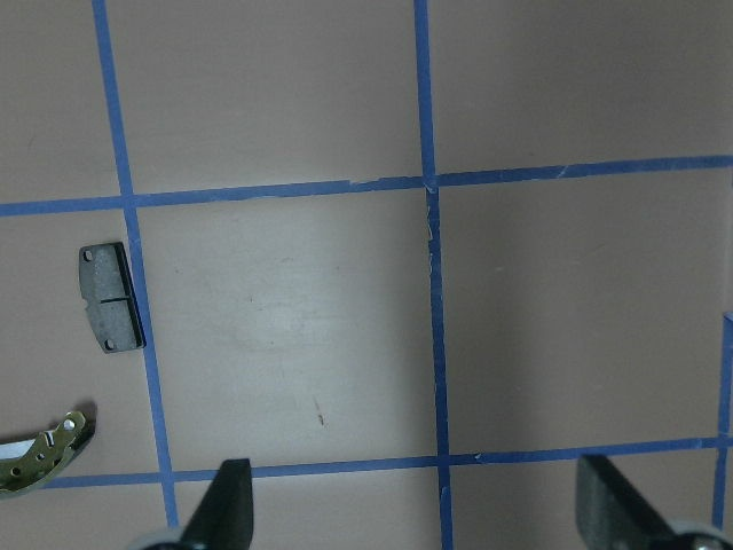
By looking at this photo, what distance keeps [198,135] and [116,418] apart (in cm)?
25.0

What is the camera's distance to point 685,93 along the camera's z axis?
40.7 cm

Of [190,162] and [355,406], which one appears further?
[355,406]

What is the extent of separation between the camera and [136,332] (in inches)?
17.09

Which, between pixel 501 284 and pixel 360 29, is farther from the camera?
pixel 501 284

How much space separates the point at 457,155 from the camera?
1.364 ft

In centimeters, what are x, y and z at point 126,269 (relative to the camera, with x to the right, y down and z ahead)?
(-19.6, -0.6, 42.8)

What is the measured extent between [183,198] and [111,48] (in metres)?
0.12

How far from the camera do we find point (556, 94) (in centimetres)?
40.7

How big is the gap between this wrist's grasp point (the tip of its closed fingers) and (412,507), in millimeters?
342

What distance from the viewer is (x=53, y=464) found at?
0.44 m

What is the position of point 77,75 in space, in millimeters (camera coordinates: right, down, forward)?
(-224, -155, 406)

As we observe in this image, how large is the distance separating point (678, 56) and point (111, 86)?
0.43 m

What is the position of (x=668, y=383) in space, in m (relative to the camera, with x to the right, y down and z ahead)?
(0.253, 0.090, 0.448)

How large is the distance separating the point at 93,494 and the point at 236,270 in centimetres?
24.2

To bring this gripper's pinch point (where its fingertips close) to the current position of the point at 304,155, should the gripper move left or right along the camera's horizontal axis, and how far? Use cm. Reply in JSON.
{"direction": "left", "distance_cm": 6.4}

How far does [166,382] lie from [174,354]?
26 millimetres

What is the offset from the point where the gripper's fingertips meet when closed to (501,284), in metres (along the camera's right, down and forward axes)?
(0.095, -0.051, 0.274)

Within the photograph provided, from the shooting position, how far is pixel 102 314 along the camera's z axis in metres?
0.43

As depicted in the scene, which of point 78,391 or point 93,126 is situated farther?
point 78,391

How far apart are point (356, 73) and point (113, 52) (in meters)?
0.18

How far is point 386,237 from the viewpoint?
0.43 meters

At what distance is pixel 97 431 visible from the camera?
1.499 ft

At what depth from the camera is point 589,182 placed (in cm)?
41.9

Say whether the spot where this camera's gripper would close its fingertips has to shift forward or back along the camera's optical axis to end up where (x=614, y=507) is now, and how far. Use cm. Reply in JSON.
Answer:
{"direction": "back", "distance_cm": 3.8}
